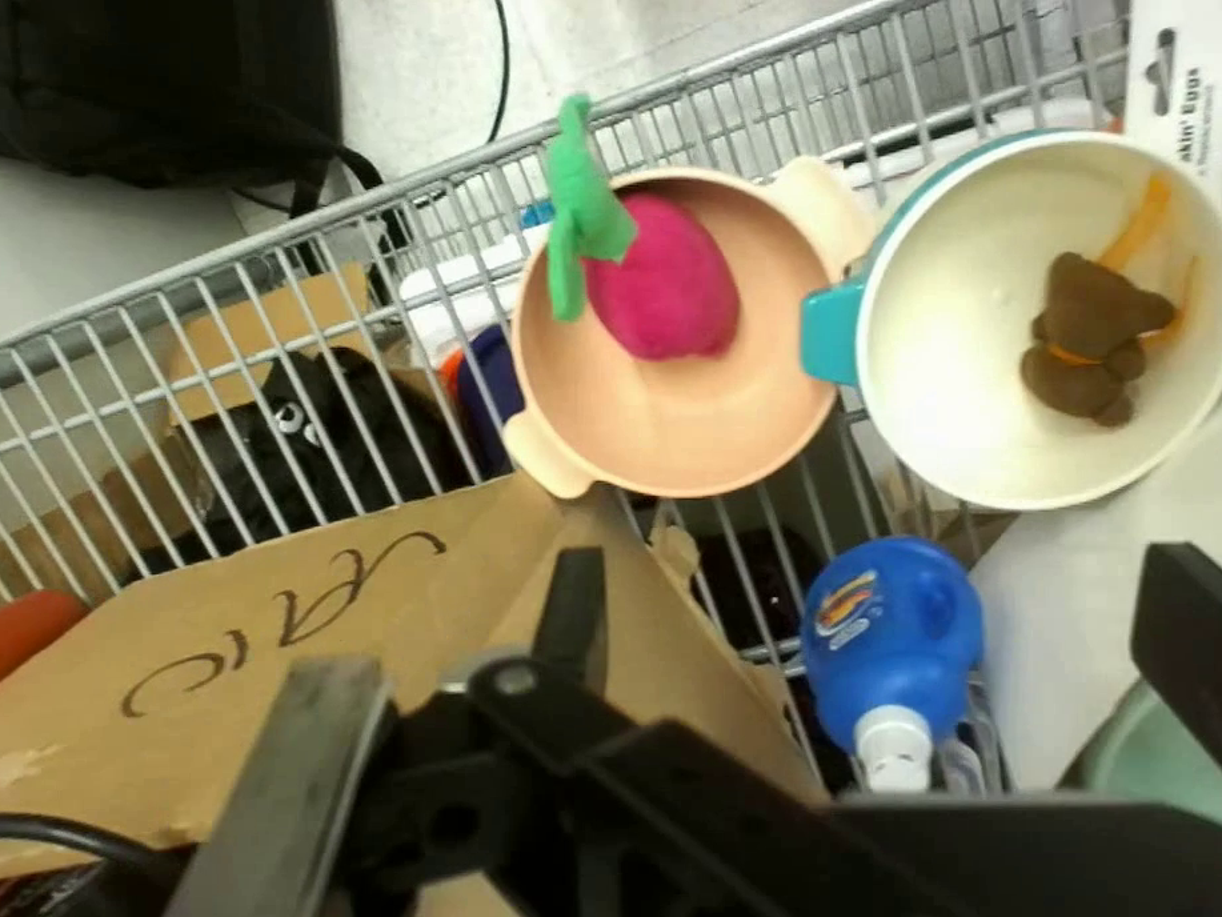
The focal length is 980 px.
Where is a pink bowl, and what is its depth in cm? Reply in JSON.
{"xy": [704, 435], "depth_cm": 38.5}
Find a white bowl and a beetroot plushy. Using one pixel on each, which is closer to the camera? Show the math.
White bowl: pixel (944, 387), depth ≈ 36.9 cm
Beetroot plushy: pixel (665, 288), depth ≈ 33.0 cm
Comparison: 33.0 < 36.9
Answer: beetroot plushy
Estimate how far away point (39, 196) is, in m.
0.872
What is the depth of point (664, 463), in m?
0.378
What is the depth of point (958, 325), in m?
0.367
